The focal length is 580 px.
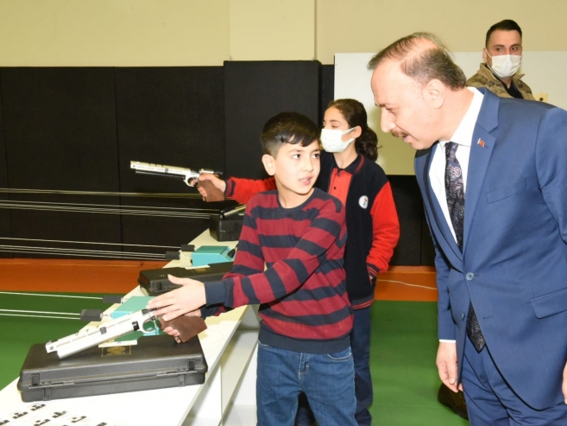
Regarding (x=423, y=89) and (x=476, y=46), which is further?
(x=476, y=46)

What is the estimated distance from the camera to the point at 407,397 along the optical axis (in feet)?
10.3

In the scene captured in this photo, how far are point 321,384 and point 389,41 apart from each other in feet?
14.3

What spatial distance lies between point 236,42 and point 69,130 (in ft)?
6.36

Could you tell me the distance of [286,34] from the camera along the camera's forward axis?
5227mm

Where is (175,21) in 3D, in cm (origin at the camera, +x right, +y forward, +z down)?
(-107, 577, -191)

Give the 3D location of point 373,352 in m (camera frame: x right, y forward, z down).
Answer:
(0.58, 3.74, 0.91)

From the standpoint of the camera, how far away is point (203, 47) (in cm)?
575

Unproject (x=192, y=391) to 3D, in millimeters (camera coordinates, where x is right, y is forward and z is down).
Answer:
(-251, 1607, 493)

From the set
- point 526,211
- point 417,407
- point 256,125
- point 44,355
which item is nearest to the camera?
point 526,211

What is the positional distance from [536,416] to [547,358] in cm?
16

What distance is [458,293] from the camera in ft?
4.97

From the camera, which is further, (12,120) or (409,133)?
(12,120)

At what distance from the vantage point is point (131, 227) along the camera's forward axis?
5.93 metres

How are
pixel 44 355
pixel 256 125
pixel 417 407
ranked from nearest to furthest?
pixel 44 355
pixel 417 407
pixel 256 125

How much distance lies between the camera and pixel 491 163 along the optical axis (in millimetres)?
1336

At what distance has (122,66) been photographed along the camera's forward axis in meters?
5.77

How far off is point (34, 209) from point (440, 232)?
536cm

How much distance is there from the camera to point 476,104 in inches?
55.6

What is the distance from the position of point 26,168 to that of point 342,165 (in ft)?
14.0

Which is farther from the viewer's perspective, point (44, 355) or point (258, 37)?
point (258, 37)

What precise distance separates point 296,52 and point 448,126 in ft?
13.3

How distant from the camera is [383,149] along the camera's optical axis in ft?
16.6
